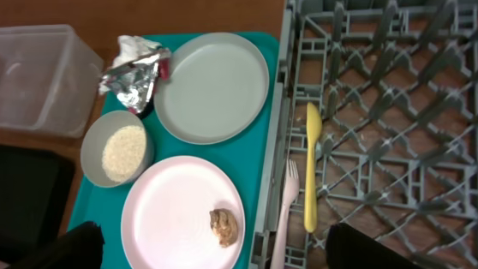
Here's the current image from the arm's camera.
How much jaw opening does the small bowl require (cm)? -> 11.8
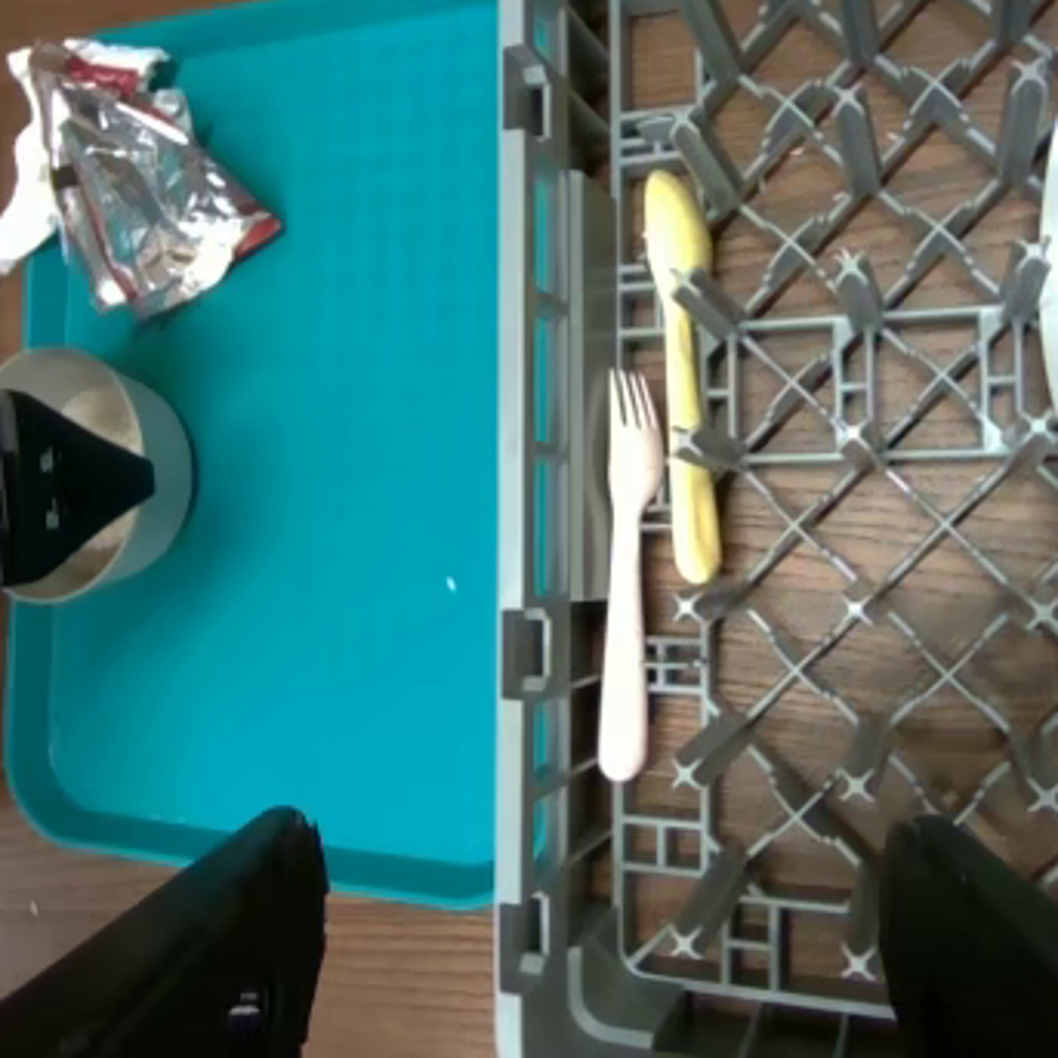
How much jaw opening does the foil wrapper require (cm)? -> 7.5
